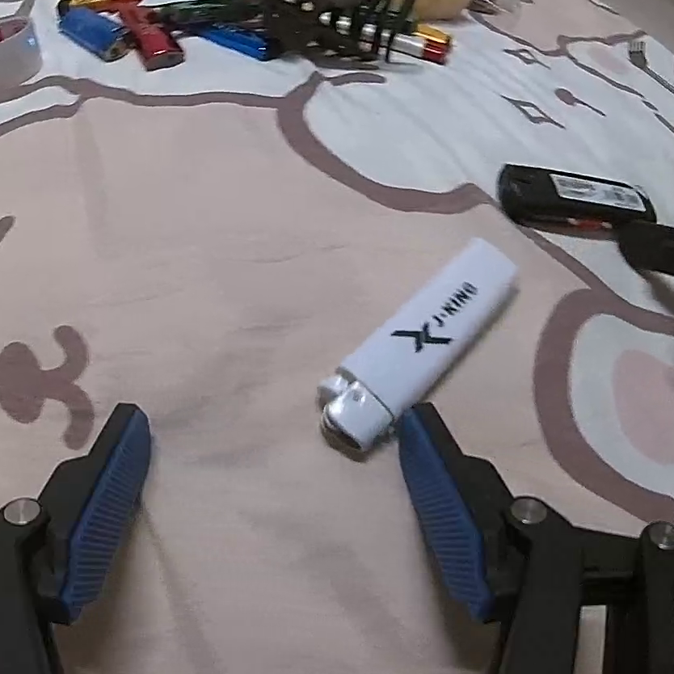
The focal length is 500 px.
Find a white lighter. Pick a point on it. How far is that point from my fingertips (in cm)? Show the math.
Where the fingertips would meet: pixel (268, 417), depth ≈ 13.1 cm
White lighter: pixel (426, 336), depth ≈ 12.7 cm
Forward = object depth − fingertip depth = 12.7 − 13.1 = -0.4 cm
Right of the fingertips ≈ 4.2 cm
Down from the fingertips ≈ -2.2 cm
Straight-line distance = √(forward² + right² + down²) = √((-0.4)² + 4.2² + (-2.2)²) = 4.8 cm
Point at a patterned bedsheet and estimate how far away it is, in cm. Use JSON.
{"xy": [183, 241], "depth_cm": 15.6}
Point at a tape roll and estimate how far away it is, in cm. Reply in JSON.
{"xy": [3, 55], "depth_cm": 21.4}
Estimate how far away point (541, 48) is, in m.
0.30
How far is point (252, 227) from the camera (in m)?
0.16
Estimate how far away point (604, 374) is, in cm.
12.6
